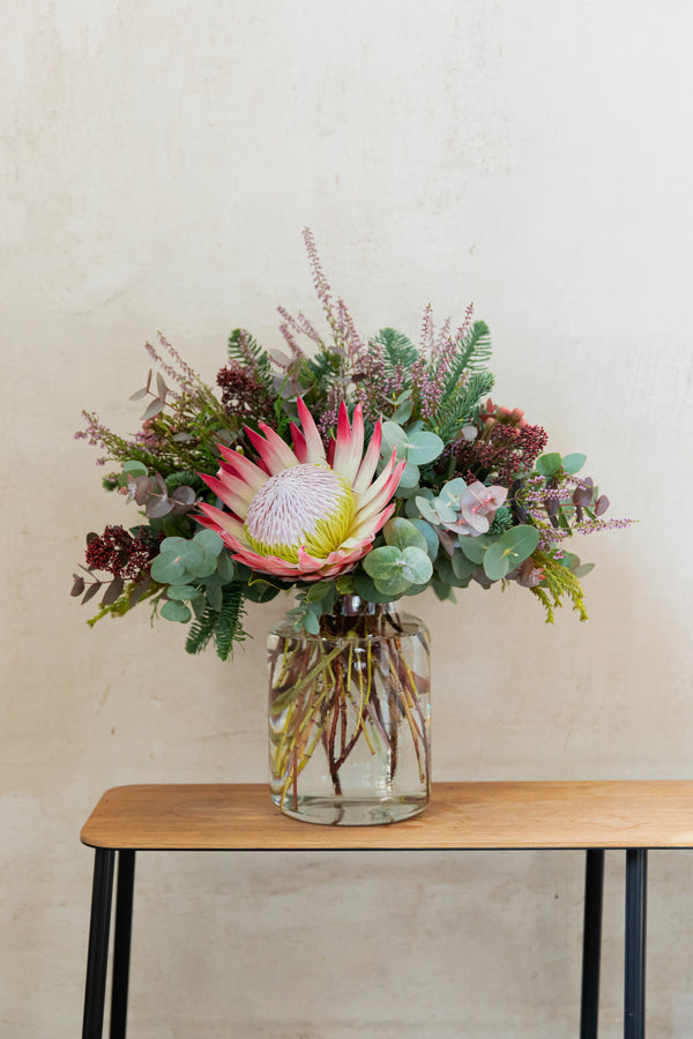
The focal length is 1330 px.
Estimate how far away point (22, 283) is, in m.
1.566
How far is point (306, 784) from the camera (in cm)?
129.5
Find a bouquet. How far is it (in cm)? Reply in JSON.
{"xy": [335, 530], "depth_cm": 118.1}
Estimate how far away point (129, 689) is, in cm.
157.2
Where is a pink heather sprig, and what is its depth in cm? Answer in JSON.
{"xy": [579, 528], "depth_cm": 128.1}
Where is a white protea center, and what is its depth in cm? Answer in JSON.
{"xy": [300, 513], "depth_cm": 116.6}
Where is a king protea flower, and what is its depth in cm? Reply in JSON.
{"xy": [304, 499], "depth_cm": 117.0}
